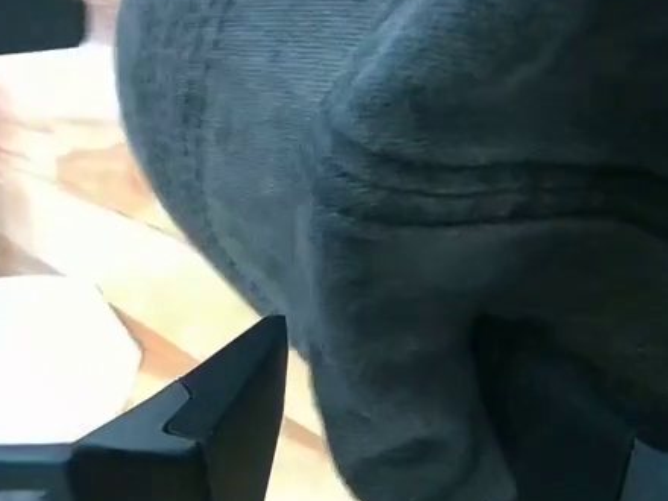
the spot at pixel (475, 313) observed depth (inches)	3.9
farther from viewpoint the spot at pixel (615, 176) vs the spot at pixel (125, 301)	spot at pixel (125, 301)
distance from camera to the spot at pixel (236, 67) (inches)	4.3
depth to the spot at pixel (500, 134) (inches)	3.3
the spot at pixel (450, 463) depth from viewpoint (inches)	4.1
distance camera to the spot at pixel (620, 113) (inches)	3.4
distance the spot at pixel (236, 67) to the spot at pixel (615, 176) (inches)	3.2
